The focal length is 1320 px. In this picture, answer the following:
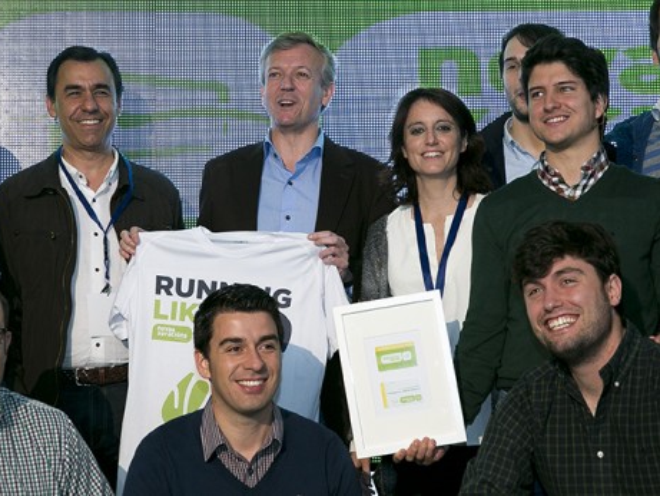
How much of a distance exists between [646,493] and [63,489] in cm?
188

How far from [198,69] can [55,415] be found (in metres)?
2.96

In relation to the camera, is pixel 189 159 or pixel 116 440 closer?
pixel 116 440

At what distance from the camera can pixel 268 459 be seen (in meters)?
4.21

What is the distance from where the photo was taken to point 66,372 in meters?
5.43

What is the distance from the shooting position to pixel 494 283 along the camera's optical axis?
4695 mm

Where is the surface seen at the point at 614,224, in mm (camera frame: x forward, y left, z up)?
(4588, -980, 81)

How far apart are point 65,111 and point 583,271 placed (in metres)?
2.53

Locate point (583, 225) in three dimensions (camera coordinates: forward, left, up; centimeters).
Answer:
(425, -81, 7)

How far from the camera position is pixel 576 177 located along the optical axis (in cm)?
474

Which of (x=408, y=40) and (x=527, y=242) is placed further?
(x=408, y=40)

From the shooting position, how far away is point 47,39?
6.95 meters

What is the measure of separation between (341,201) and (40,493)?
1.94 meters

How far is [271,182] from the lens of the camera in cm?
576

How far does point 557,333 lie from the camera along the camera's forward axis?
4105 mm

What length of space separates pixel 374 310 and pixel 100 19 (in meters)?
2.95

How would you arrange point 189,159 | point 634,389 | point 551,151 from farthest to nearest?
point 189,159, point 551,151, point 634,389

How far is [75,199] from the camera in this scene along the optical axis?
5.56 m

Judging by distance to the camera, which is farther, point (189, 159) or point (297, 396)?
point (189, 159)

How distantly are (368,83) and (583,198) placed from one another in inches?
102

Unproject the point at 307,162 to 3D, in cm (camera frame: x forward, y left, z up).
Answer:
(575, 10, 37)

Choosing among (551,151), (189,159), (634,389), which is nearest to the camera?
(634,389)

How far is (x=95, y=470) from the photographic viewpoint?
4.49 m
